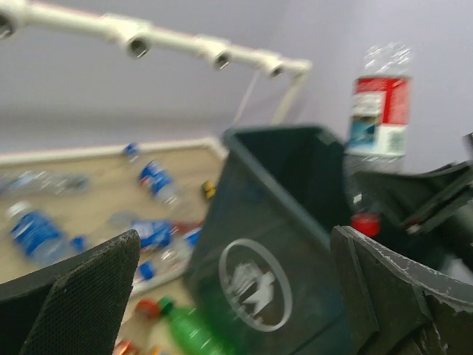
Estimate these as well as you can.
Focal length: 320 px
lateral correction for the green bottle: 95 mm left
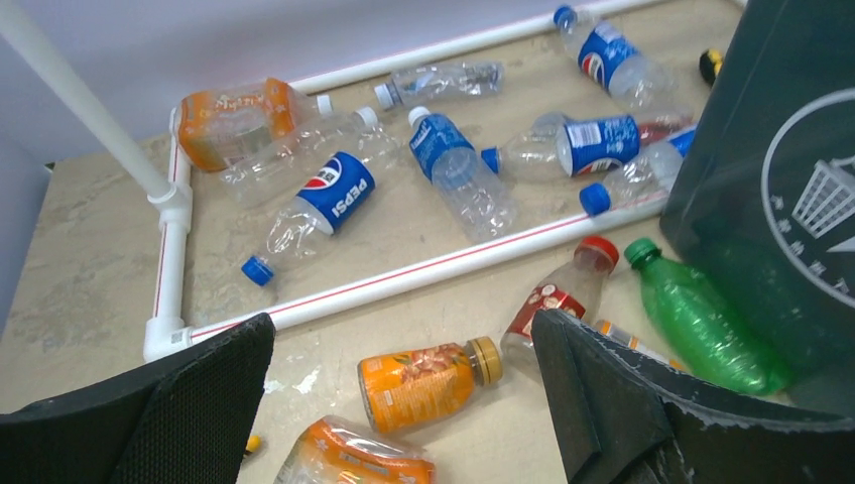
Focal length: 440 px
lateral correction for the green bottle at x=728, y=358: 238 mm right
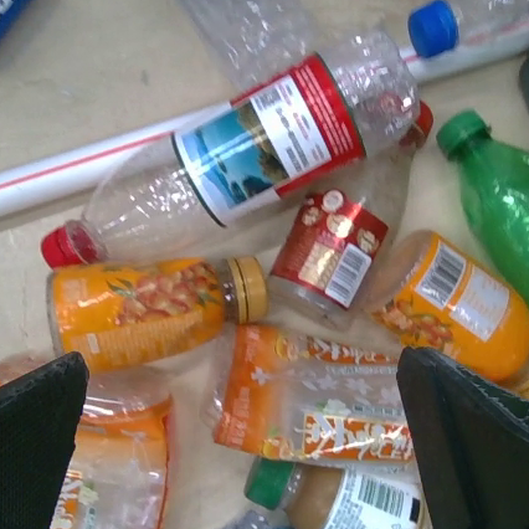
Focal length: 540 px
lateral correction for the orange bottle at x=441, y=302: 95 mm right
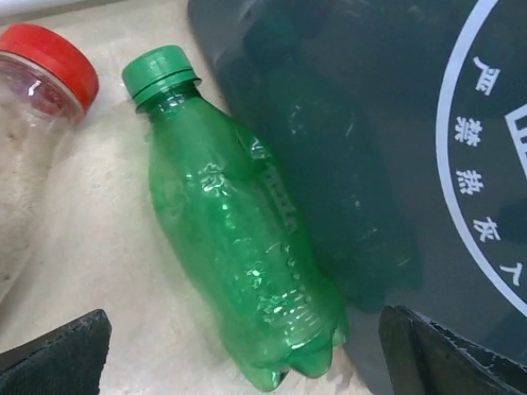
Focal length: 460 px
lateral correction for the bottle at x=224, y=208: 14 mm left
